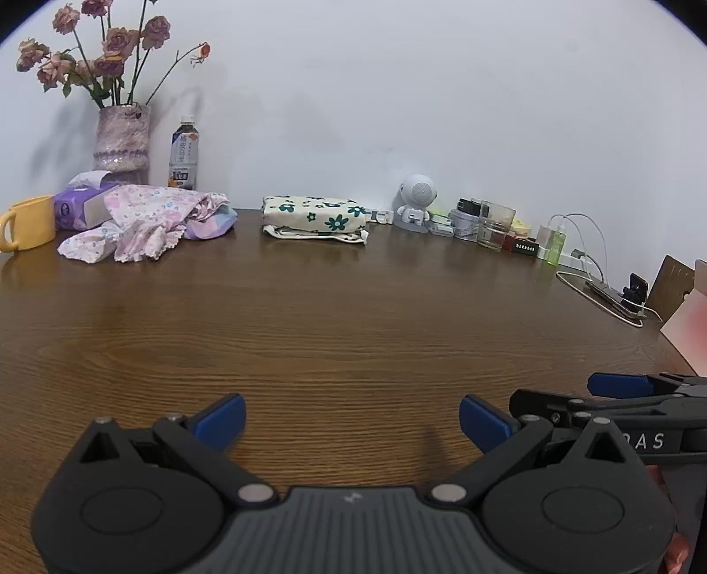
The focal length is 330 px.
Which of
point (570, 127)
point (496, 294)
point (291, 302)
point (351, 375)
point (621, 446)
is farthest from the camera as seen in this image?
point (570, 127)

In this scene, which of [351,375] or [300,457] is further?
[351,375]

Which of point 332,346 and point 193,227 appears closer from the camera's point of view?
point 332,346

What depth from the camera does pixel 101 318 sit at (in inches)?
8.55

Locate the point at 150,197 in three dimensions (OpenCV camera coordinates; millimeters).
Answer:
(-343, -206, 447)

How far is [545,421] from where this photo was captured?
8.7cm

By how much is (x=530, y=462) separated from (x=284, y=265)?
35.4 centimetres

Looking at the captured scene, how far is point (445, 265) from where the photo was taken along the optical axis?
0.508 meters

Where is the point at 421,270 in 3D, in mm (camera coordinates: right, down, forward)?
(97, -71, 461)

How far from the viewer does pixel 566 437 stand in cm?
8.1

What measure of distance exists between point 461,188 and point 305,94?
45.5cm

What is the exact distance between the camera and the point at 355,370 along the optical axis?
0.735 ft

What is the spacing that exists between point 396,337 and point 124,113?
2.233 feet

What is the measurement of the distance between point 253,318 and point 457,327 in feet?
0.621

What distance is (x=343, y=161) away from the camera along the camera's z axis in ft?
2.300

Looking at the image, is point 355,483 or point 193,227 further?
point 193,227

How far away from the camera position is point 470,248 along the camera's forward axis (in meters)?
0.680

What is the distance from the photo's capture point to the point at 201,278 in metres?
0.317

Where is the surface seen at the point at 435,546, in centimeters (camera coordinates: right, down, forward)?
(1.4, 3.9, 4.5)

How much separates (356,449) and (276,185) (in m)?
0.682

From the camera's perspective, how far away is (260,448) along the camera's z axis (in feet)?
0.494

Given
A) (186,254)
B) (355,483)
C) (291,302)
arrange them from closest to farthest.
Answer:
(355,483), (291,302), (186,254)

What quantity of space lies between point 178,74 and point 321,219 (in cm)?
53.9
